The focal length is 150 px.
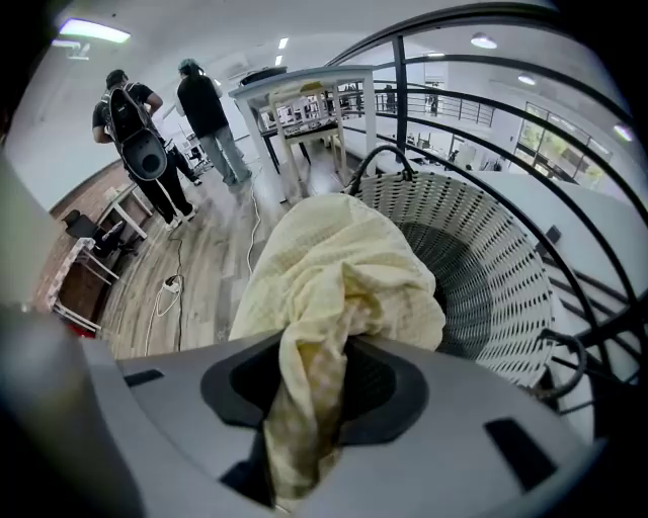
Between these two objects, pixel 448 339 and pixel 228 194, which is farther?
pixel 228 194

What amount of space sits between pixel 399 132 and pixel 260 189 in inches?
47.05

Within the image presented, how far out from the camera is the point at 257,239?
2.849ft

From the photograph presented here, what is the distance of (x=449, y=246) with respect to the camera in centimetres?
31.2

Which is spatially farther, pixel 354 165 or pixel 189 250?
pixel 354 165

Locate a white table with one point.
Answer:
[304, 76]

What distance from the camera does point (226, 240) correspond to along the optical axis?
936 mm

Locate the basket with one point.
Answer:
[475, 263]

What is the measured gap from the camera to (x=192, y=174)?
6.931ft

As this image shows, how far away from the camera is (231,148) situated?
4.378ft

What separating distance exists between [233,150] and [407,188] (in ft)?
6.159

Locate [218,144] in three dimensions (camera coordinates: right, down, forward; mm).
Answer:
(-1060, -1245, 1271)

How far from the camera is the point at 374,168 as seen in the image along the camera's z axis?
0.981 metres

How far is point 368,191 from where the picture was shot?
0.246 m

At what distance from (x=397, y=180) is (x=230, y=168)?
6.349 feet

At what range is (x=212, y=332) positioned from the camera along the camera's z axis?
22.41 inches

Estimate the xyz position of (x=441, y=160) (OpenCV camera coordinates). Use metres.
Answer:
(0.653, -0.506, 0.578)

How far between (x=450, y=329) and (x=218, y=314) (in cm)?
85.8

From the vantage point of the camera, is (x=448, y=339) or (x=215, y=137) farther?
(x=215, y=137)

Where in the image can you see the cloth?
[334,273]
